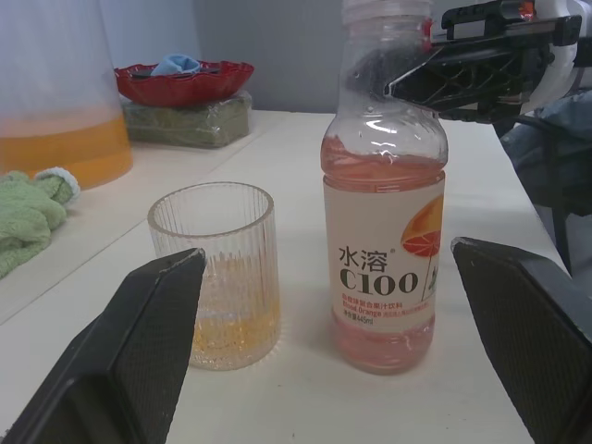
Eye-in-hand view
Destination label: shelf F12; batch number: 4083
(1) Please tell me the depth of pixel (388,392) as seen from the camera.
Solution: 7.8 inches
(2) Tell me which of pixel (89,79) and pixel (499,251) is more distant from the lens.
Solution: Pixel (89,79)
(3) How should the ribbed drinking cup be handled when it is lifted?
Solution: Gently, and kept upright.
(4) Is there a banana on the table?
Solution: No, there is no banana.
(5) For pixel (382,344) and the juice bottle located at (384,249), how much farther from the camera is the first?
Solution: 1.1 inches
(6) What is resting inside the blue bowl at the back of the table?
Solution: The bowl at the back is red rather than blue, and a blue cloth is resting inside it.
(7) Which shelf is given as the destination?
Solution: Shelf F12
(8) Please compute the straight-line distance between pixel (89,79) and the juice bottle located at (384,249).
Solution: 16.2 inches
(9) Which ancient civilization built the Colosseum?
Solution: The Colosseum was built by the ancient Romans.
